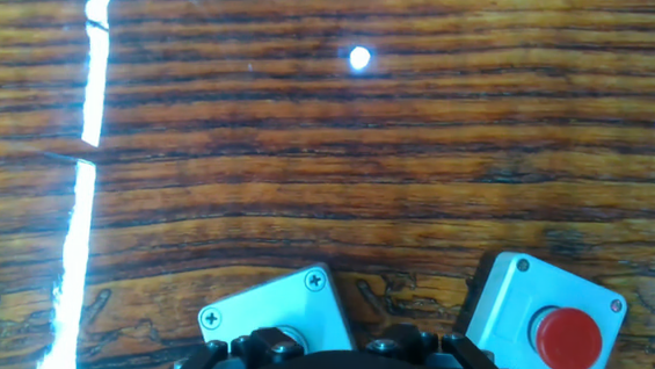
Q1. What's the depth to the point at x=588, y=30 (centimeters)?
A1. 38.4 centimeters

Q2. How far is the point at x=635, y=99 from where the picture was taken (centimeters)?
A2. 37.7 centimeters

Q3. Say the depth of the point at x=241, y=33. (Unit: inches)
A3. 15.4 inches

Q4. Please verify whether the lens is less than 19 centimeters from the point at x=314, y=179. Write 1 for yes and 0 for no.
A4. 0

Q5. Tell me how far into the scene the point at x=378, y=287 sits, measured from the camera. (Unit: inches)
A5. 14.6 inches

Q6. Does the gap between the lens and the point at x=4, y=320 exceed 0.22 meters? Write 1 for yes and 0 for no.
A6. 1

